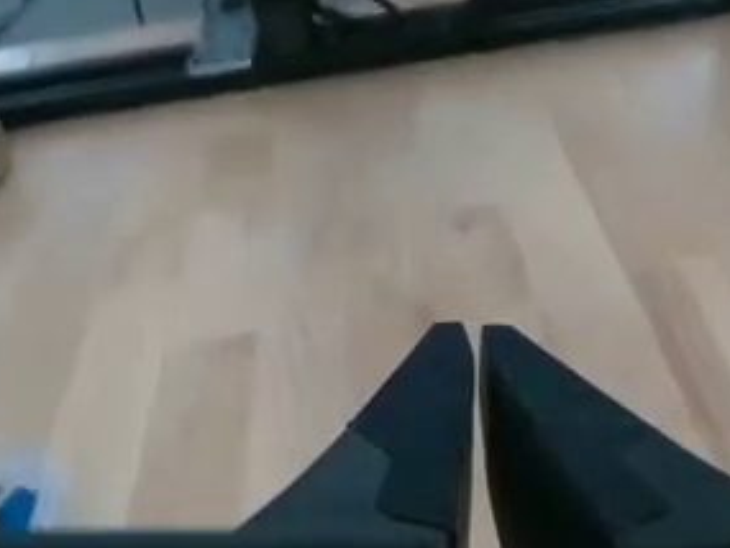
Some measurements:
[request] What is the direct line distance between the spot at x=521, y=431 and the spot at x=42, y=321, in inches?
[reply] 16.7
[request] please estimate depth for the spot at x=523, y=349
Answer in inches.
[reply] 3.8
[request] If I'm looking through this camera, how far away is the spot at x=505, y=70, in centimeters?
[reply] 60.9
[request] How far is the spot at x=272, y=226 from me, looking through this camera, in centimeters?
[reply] 49.8
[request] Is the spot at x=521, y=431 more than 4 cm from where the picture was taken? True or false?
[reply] true
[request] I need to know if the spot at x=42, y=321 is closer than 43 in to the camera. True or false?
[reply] true
